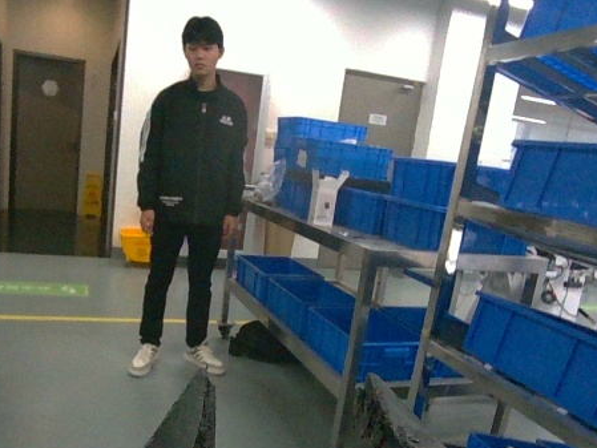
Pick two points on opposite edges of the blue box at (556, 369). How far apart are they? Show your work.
Real span ≈ 18.4 cm
Opposite edges: (547, 397), (573, 323)
Span in the image = √((573 - 547)² + (397 - 323)²) = 78 px
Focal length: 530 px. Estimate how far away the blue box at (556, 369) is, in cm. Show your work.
Distance from the camera = focal length × real span / span in the image = 530 × 18.4 / 78 = 125.0 cm
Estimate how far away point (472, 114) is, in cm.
144.6
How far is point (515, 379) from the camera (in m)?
1.338
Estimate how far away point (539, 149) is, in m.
1.289
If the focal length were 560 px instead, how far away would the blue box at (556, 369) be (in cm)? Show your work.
Distance from the camera = focal length × real span / span in the image = 560 × 18.4 / 78 = 132.1 cm
